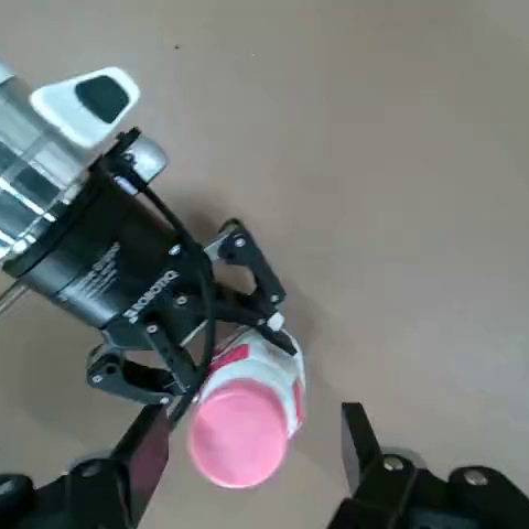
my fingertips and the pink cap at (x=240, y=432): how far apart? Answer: Around 9 millimeters
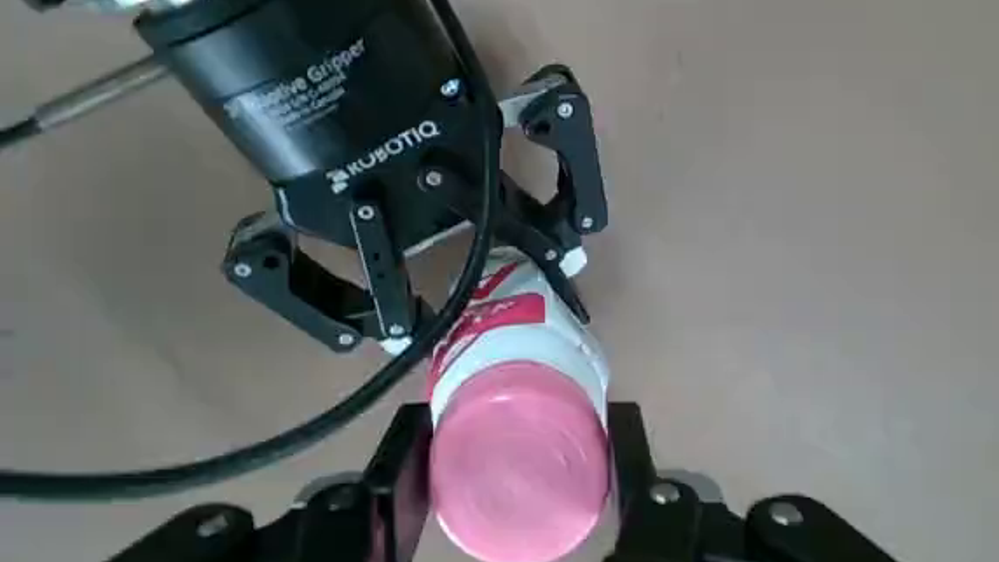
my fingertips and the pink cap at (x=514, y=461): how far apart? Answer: Around 23 millimeters
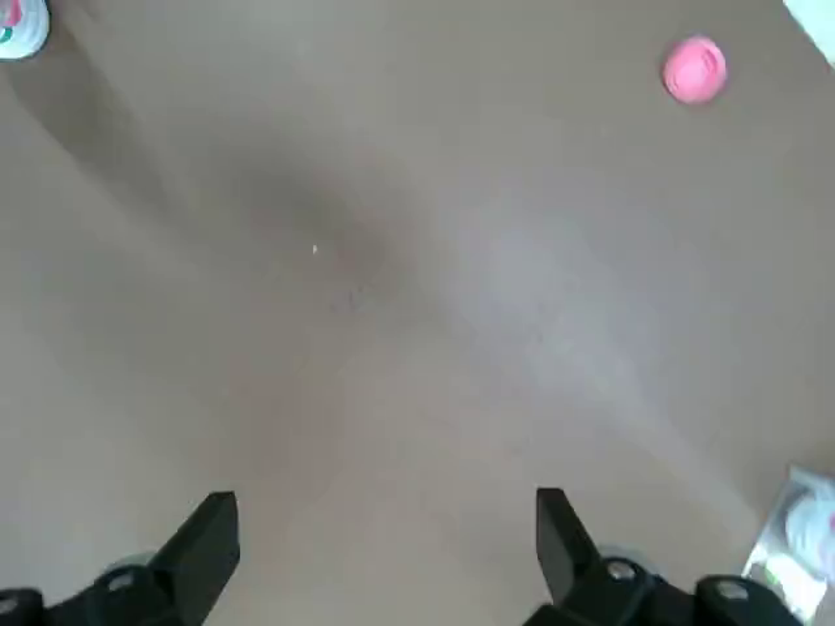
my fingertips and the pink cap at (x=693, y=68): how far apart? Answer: Around 394 millimeters
